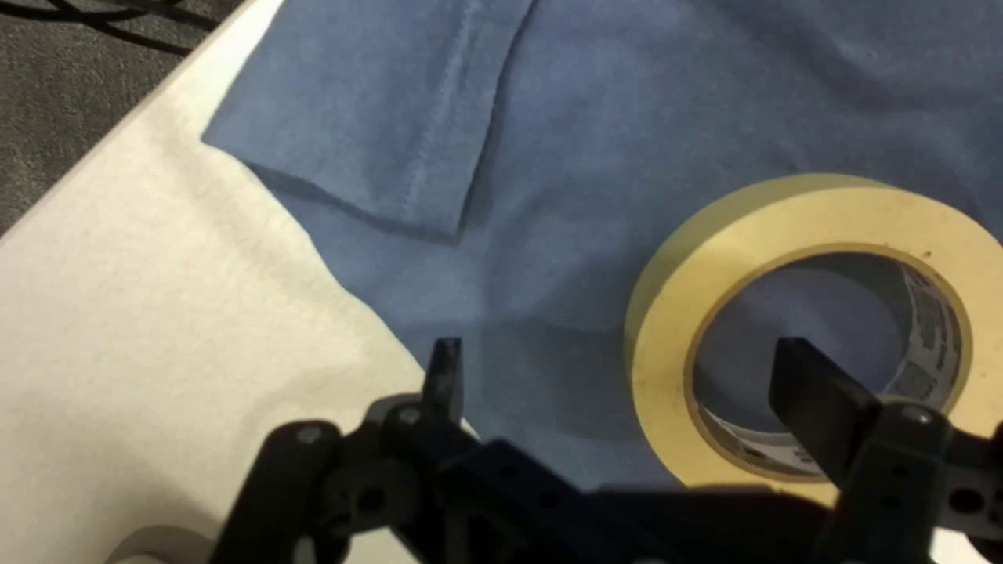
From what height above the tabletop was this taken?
approximately 176 millimetres
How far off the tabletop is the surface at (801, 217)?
approximately 26 millimetres
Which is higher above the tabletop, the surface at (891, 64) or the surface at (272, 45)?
the surface at (272, 45)
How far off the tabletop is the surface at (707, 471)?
approximately 23 millimetres
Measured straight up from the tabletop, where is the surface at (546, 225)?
approximately 0 millimetres
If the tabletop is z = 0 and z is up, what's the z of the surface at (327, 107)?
approximately 32 millimetres
